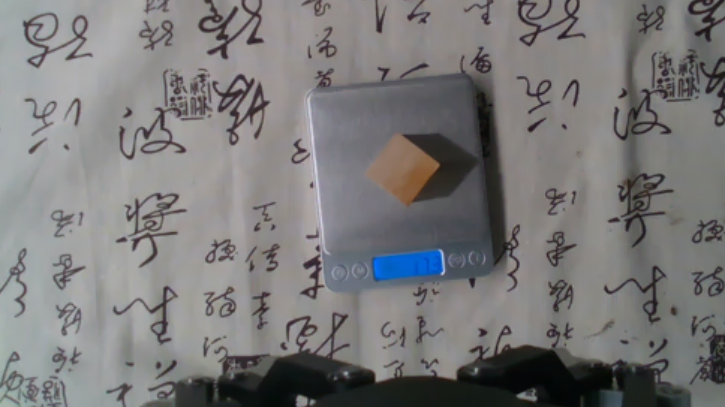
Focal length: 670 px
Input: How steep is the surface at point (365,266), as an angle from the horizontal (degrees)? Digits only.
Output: 3
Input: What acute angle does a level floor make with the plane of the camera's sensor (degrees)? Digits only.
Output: 6
